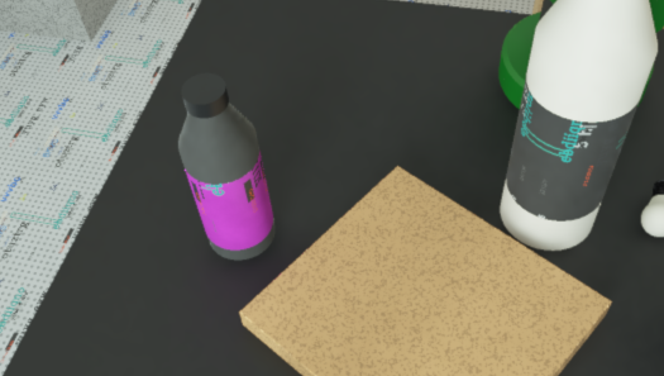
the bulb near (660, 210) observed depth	59.5 centimeters.
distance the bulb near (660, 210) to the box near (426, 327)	21.1 centimeters.
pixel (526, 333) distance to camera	54.4 centimeters.
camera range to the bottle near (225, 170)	53.4 centimeters.
